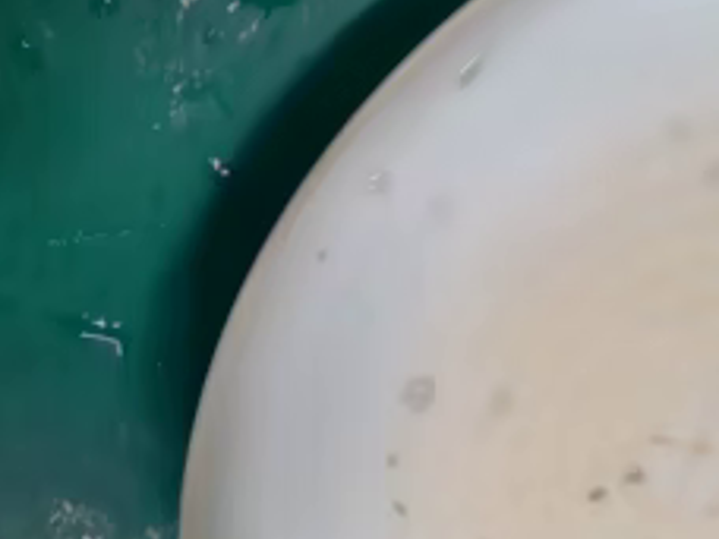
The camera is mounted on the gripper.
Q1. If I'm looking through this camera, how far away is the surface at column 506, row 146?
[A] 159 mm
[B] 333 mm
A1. A

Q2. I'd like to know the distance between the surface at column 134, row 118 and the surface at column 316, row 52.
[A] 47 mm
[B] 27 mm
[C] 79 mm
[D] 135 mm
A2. B

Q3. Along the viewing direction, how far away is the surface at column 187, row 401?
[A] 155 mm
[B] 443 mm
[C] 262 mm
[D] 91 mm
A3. A

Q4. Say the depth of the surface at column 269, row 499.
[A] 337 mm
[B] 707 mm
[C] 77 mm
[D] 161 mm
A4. D

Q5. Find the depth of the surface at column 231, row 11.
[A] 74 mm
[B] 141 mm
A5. B

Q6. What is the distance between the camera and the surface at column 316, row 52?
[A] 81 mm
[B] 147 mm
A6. B

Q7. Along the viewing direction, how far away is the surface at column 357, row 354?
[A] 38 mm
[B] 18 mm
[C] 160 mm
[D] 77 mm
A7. C

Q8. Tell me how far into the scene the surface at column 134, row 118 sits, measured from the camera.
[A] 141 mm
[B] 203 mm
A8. A

